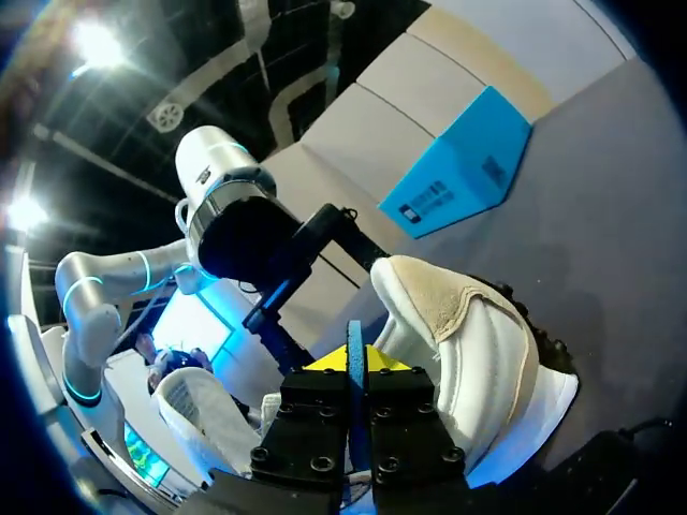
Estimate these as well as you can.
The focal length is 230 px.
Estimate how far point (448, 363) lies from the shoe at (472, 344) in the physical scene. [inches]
The distance of the shoe at (472, 344) from point (448, 363) is about 0.5 in.

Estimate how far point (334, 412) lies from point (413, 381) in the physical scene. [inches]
The distance of point (413, 381) from point (334, 412) is about 1.3 in.

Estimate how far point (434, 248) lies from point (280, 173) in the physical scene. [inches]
The distance of point (280, 173) from point (434, 248) is about 63.1 in.

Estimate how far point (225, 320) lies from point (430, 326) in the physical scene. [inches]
The distance of point (430, 326) from point (225, 320) is about 78.5 in.

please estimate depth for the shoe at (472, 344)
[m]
The shoe at (472, 344) is at a depth of 0.073 m.

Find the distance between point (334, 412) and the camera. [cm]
The distance from the camera to point (334, 412) is 6.7 cm.

